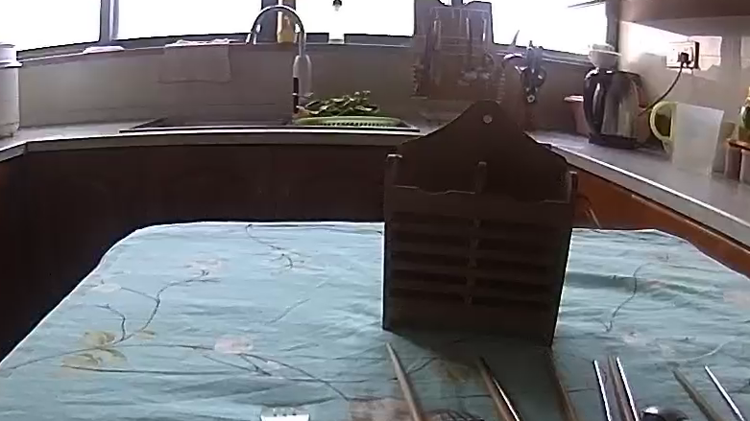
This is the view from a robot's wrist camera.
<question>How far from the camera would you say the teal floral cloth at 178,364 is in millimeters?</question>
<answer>By my estimate, the teal floral cloth at 178,364 is 414 millimeters from the camera.</answer>
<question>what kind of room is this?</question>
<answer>a kitchen</answer>
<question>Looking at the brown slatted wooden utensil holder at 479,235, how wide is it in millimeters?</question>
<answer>The brown slatted wooden utensil holder at 479,235 measures 146 millimeters across.</answer>
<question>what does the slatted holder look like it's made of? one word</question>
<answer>wood</answer>
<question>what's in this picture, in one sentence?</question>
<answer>A dark slatted holder stands on a table with a floral cloth, with several utensils lying in front of it and a kitchen counter, sink and kettle behind.</answer>
